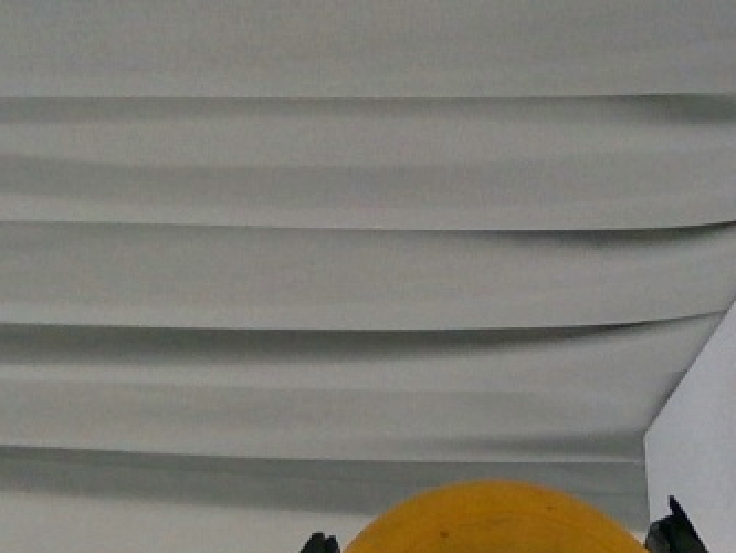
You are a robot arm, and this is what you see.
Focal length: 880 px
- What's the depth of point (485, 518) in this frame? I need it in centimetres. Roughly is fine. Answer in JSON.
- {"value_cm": 8}
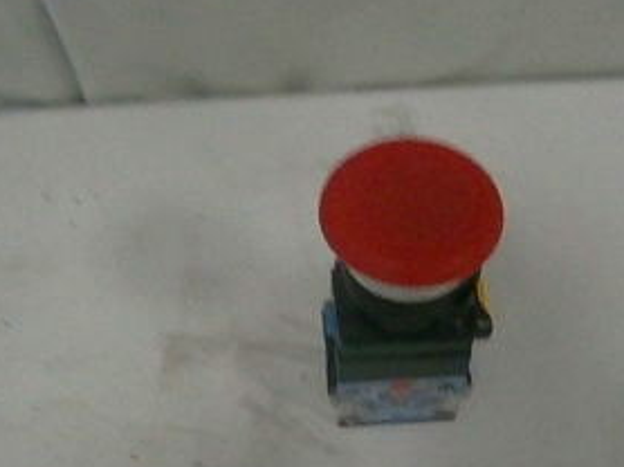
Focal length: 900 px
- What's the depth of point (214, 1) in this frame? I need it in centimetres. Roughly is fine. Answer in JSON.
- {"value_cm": 26}
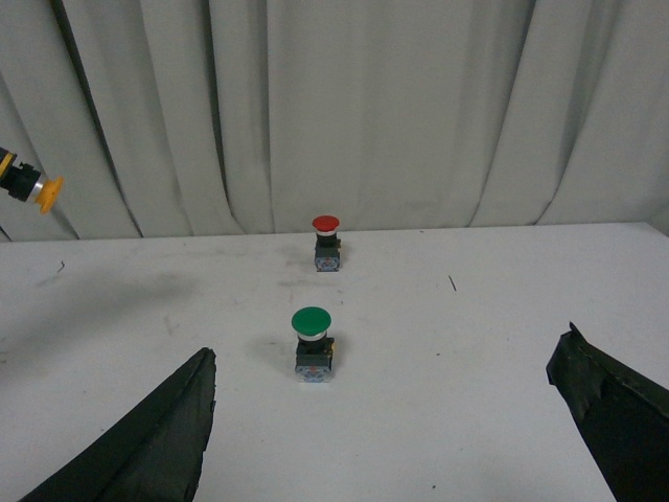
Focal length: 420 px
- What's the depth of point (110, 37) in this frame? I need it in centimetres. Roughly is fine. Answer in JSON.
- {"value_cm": 52}
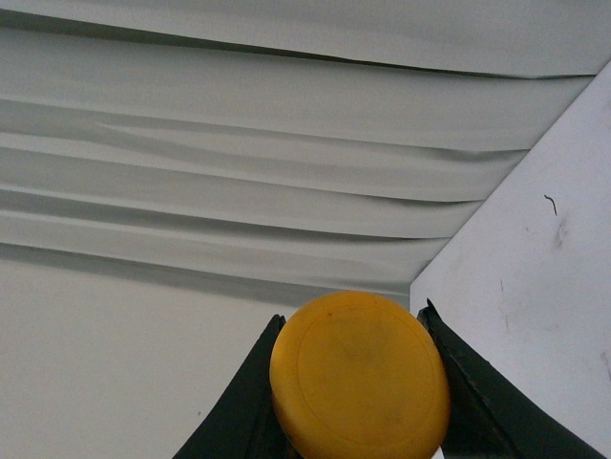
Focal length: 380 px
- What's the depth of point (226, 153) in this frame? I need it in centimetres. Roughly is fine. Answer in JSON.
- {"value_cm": 47}
